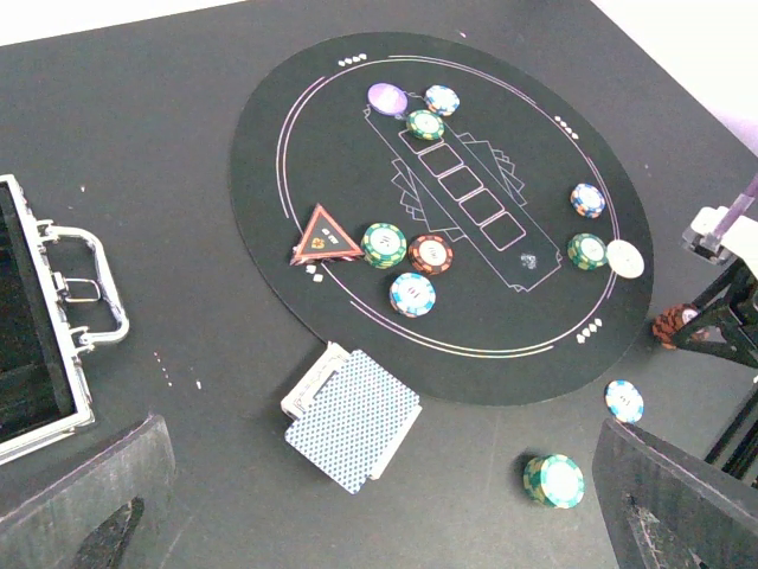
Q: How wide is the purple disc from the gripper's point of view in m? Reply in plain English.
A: To grasp the purple disc, the gripper must open about 0.048 meters.
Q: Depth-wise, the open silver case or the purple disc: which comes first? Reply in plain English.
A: From the camera's viewpoint, the closer of the open silver case and the purple disc is the open silver case.
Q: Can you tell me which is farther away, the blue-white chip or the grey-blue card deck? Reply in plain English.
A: Depth comparison of the blue-white chip and the grey-blue card deck: the farther is the blue-white chip.
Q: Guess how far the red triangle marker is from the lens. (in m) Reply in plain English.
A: The red triangle marker lies at roughly 0.428 meters from the camera.
